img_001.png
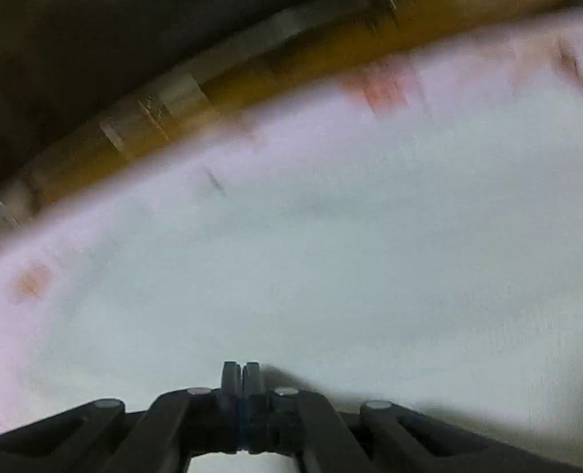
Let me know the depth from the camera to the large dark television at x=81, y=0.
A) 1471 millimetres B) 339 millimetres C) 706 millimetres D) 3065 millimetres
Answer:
C
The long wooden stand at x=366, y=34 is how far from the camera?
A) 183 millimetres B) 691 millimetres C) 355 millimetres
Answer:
B
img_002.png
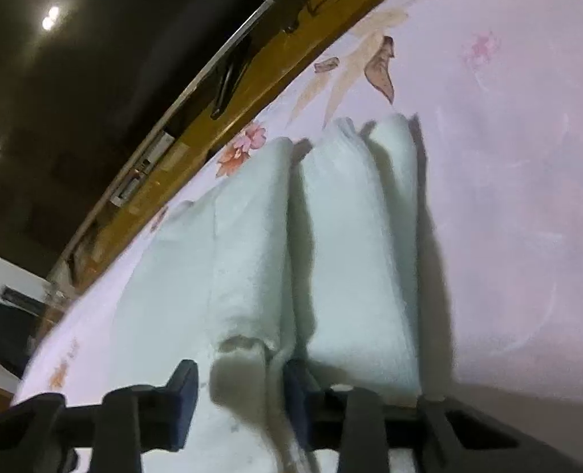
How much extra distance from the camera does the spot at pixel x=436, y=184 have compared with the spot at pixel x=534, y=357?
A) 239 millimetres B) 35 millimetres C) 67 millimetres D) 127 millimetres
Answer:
C
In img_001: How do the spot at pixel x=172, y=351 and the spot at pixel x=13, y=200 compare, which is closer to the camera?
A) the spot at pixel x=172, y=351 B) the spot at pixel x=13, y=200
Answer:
A
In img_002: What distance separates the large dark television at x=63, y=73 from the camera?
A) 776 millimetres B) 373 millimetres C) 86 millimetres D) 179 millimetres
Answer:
A
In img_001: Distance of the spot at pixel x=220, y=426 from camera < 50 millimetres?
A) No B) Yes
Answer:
A
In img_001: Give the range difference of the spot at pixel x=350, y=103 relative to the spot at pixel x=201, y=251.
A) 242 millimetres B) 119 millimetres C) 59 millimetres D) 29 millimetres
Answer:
C
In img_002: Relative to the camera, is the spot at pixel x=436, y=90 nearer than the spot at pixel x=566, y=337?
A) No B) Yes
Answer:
A
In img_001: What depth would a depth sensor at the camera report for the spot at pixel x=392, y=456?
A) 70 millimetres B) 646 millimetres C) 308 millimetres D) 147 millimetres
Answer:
A
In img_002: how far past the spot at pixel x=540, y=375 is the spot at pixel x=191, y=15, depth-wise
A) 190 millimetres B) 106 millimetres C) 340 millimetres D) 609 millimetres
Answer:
D
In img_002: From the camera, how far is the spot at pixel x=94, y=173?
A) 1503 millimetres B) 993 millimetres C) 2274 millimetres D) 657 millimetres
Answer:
B
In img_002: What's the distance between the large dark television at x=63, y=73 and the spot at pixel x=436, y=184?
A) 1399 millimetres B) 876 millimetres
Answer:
B
